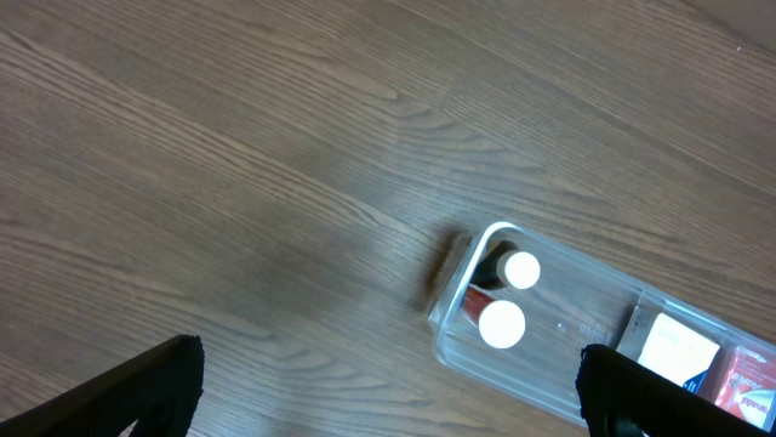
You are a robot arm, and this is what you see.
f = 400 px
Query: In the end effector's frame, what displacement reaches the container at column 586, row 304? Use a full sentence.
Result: Go 22.0 centimeters to the right, 20.6 centimeters down and 28.3 centimeters forward.
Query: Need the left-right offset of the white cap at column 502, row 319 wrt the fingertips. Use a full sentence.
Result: The sideways correction needed to align the end effector with the white cap at column 502, row 319 is 8.2 centimeters to the right.
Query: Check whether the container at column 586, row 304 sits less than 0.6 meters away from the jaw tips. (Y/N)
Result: Y
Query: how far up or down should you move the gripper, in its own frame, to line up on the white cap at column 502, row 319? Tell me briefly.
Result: Move 11.7 centimeters down.
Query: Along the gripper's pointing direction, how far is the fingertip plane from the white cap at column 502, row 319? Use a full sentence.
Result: To be level with the white cap at column 502, row 319, the gripper must still advance 15.2 centimeters.
